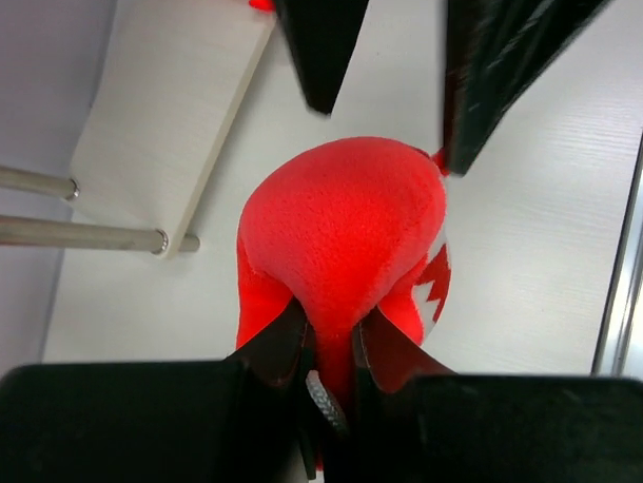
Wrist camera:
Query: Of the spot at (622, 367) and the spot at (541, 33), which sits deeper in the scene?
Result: the spot at (622, 367)
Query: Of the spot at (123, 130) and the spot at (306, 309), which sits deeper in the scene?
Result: the spot at (123, 130)
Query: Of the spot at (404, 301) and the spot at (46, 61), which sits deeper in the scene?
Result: the spot at (46, 61)
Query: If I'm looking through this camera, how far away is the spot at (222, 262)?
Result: about 0.535 m
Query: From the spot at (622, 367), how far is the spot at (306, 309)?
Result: about 0.409 m
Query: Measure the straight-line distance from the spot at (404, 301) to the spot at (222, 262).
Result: about 0.435 m
